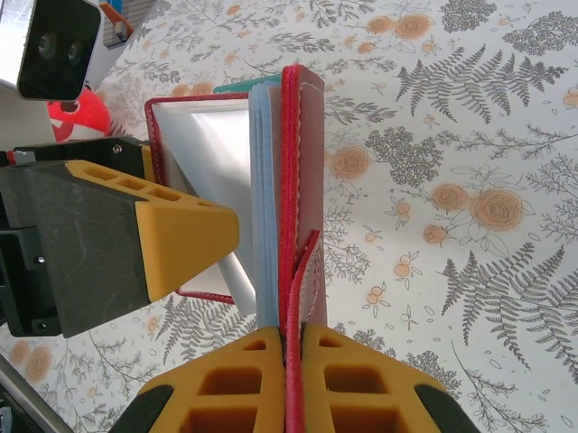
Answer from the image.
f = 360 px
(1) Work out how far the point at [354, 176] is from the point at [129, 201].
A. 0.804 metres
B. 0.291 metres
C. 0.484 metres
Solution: B
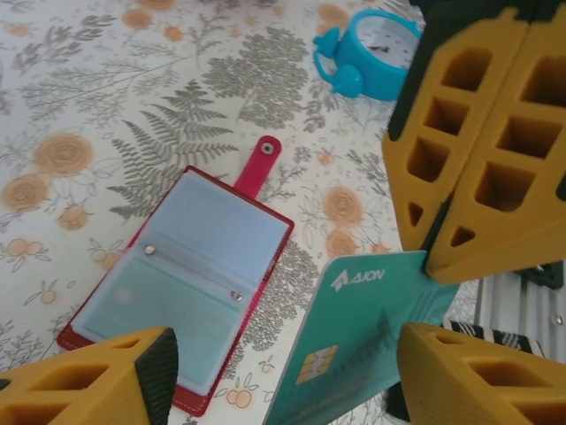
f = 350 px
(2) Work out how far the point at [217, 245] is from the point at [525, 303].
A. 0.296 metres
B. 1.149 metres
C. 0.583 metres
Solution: A
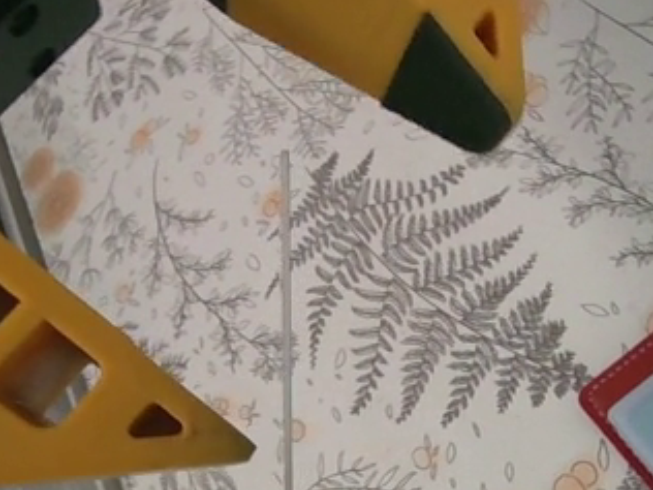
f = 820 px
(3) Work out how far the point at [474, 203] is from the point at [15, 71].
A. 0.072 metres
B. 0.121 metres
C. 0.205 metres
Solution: C
